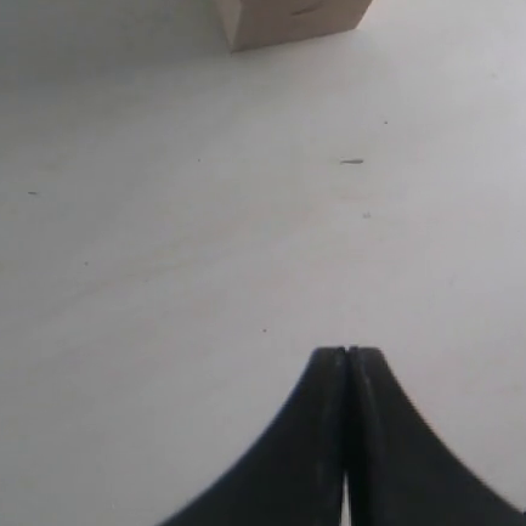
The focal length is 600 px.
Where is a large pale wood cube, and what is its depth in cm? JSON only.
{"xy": [269, 5], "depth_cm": 30.1}
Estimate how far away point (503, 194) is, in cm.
37.2
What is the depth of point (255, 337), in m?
0.311
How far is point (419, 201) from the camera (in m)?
0.355
